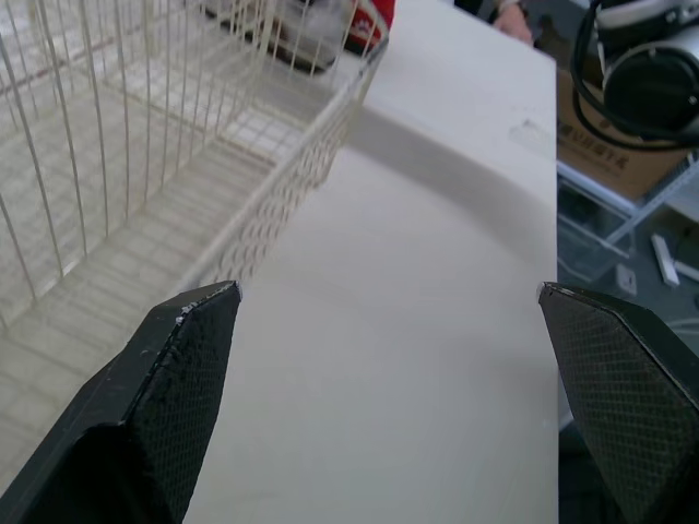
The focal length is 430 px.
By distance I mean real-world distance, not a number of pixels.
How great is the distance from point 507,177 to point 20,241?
368mm

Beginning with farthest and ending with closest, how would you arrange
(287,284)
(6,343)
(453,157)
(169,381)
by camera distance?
(453,157) > (287,284) > (6,343) > (169,381)

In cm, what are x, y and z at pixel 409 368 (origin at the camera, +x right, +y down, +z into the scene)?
(3.1, 5.8, 23.6)

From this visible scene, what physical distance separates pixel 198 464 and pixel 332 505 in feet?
0.41

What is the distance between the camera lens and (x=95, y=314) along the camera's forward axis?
0.641 ft

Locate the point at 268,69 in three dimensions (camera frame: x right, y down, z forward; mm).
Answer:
(-73, -164, 364)

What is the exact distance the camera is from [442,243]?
0.31 m

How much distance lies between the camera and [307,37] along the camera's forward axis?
35.9 centimetres

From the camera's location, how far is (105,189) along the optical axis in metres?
0.24

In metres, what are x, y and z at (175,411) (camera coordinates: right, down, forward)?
(-0.028, 0.023, 0.066)

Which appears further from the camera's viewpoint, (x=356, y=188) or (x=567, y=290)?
(x=356, y=188)

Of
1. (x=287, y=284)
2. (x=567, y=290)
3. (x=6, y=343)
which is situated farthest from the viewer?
(x=287, y=284)

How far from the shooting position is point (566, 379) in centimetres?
9.1

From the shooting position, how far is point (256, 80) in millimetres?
347

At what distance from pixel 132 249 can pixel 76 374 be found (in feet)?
0.23

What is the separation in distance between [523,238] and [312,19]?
0.25 m

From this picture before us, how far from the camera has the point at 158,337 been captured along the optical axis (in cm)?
6.7

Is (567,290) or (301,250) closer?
(567,290)

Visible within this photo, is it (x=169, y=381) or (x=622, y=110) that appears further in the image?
(x=622, y=110)

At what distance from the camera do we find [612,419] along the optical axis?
0.07m

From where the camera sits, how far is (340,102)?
0.727 feet

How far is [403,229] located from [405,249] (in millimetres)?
19

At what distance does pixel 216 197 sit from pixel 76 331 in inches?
4.33
